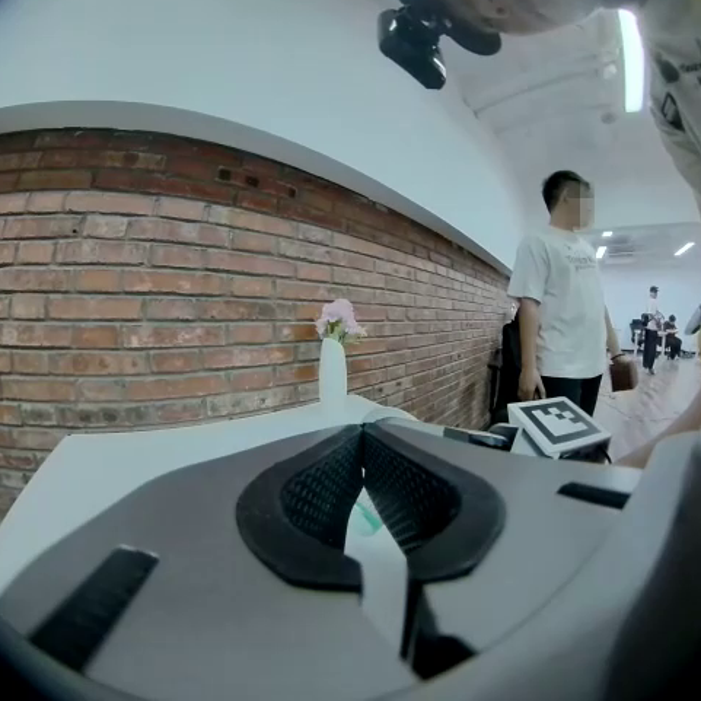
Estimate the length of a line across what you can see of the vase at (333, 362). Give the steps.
Physical size: about 17.1 cm
Edge pixels: (333, 338), (333, 404)
Size in pixels = 404 - 338 = 66 px
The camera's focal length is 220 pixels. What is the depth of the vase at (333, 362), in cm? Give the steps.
Depth = focal length * physical size / size in pixels = 220 * 17.1 / 66 = 57.0 cm
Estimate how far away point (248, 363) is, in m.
0.503
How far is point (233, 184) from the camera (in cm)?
45.5
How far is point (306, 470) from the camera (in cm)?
6.8
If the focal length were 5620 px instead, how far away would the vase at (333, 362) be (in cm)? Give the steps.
Depth = focal length * physical size / size in pixels = 5620 * 17.1 / 66 = 1456.1 cm
